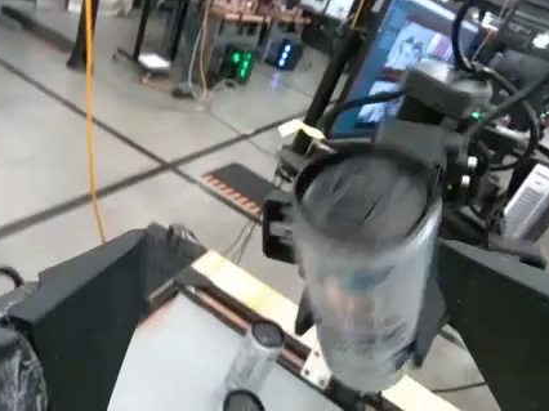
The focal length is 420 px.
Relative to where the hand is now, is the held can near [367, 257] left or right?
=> The held can near [367, 257]? right.
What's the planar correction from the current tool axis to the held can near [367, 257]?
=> Move the gripper 31 millimeters to the right and 21 millimeters down.
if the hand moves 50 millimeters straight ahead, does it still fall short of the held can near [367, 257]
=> No.
